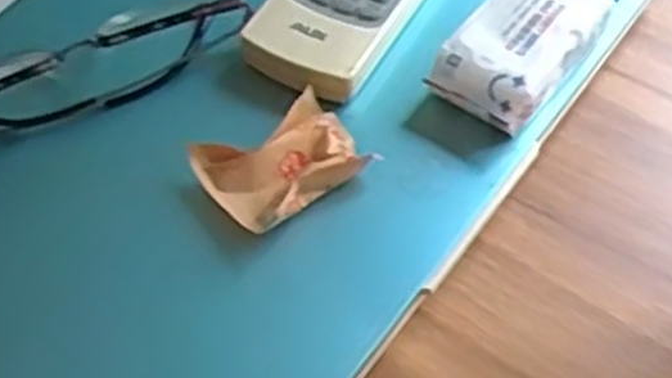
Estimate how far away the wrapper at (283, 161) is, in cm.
38.8
